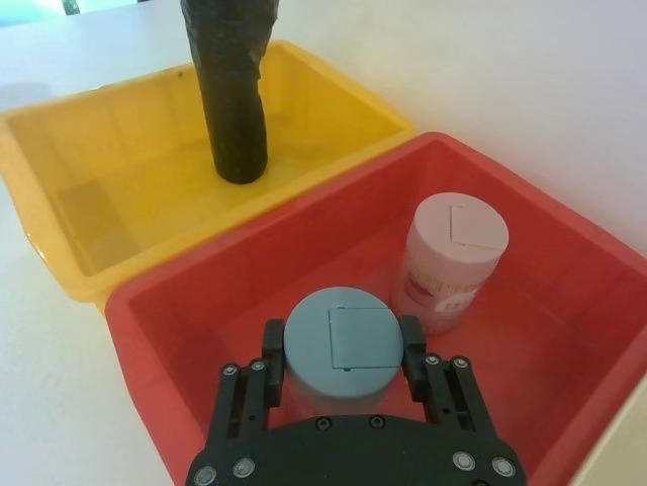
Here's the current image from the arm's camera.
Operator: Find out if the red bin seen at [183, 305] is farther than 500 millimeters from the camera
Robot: no
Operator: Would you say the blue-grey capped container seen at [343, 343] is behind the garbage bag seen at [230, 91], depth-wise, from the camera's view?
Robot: no
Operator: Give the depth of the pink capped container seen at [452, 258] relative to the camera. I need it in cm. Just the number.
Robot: 19.1
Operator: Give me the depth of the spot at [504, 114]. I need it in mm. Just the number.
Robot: 292
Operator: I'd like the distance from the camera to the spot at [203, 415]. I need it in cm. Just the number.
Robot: 21.6
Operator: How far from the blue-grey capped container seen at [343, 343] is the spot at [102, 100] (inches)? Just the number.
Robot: 10.3
